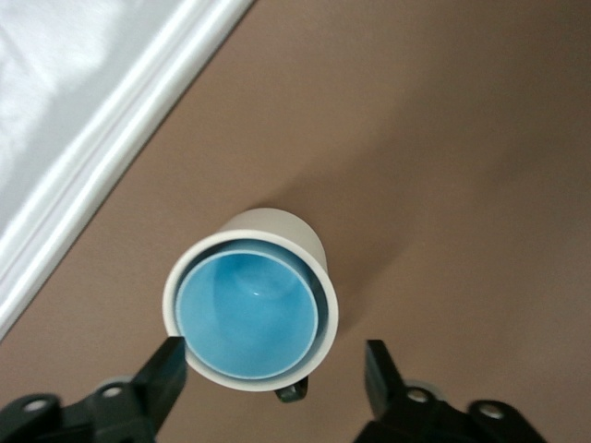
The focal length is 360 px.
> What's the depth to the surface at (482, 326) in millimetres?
approx. 276 mm
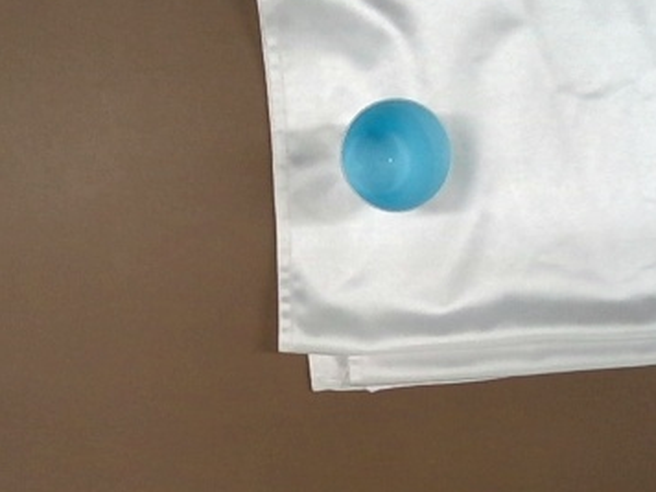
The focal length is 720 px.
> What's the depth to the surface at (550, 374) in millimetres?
approx. 586 mm
